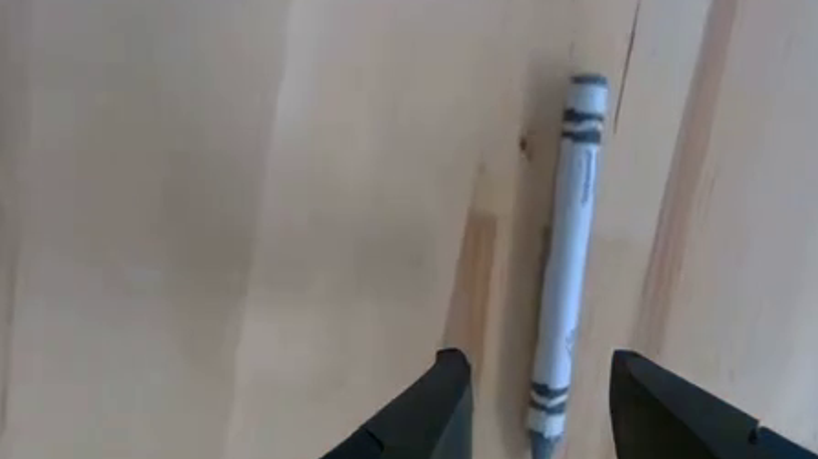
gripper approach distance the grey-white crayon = 2.6 centimetres.
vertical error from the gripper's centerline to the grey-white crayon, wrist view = Up by 0.6 centimetres.
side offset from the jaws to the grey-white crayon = Right by 0.5 centimetres.
